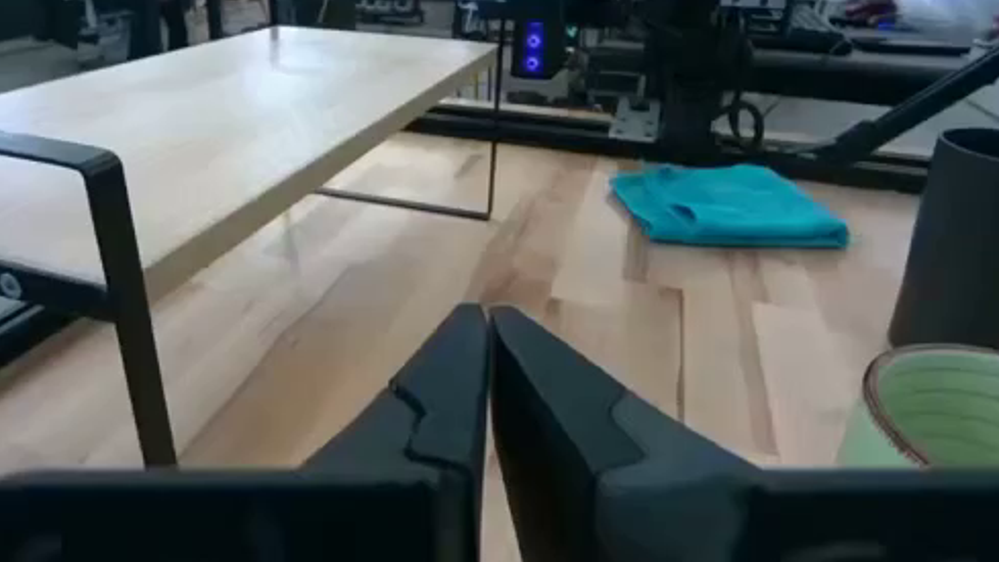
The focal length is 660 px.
(1) Would you say the tall black cup is less than 0.5 m from the gripper's fingertips?
(A) Yes
(B) No
Solution: (A)
(2) I'm trying to aim at the green mug — tell me the sideways and up/down shift.
(A) right by 0.175 m, down by 0.083 m
(B) left by 0.175 m, down by 0.083 m
(C) right by 0.175 m, up by 0.083 m
(D) left by 0.175 m, up by 0.083 m
Solution: (A)
(3) Is the gripper going to be short of the green mug even after moving 0.2 m in the direction it points?
(A) Yes
(B) No
Solution: (B)
